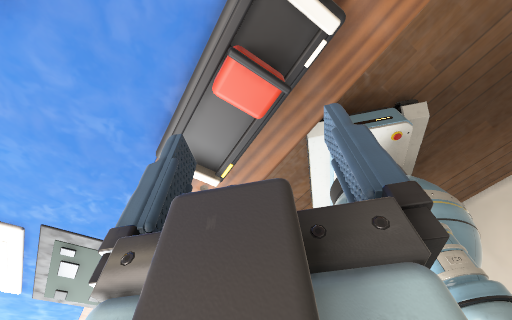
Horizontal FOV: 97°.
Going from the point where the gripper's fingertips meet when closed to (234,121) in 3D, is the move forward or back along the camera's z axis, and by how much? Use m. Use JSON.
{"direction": "forward", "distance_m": 0.136}

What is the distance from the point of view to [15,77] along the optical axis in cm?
27.3

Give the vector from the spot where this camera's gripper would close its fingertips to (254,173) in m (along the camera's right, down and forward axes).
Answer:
(-0.002, 0.039, 0.231)

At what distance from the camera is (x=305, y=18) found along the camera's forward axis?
0.224m

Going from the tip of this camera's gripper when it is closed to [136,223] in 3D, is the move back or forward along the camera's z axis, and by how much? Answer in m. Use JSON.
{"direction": "back", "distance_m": 0.060}

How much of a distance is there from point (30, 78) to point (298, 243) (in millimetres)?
383

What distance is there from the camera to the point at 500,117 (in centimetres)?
118.9

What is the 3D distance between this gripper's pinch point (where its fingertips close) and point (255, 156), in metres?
0.208

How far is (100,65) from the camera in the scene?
268 millimetres

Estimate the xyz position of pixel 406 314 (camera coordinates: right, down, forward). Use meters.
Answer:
(0.032, 0.032, 0.047)

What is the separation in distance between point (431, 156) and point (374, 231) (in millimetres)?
1630

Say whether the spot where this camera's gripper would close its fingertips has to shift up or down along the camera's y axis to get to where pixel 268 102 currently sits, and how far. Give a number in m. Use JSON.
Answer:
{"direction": "up", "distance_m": 0.044}

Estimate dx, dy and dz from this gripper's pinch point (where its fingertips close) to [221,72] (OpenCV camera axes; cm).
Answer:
(-3.3, -6.9, 6.3)

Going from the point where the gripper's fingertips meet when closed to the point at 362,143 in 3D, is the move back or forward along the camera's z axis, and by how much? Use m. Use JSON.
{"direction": "back", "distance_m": 0.051}

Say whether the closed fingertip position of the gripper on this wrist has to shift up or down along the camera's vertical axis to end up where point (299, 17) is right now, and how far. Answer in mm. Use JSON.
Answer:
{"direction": "up", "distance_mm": 125}

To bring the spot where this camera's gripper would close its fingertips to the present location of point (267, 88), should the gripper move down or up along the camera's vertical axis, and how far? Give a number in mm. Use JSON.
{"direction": "up", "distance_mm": 56}

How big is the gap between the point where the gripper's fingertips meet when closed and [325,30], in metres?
0.142

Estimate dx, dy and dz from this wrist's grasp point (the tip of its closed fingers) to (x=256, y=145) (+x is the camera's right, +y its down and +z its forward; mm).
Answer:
(2, -6, 194)

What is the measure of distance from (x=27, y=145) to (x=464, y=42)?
144.6 cm

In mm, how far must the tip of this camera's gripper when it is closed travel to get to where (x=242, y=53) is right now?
94
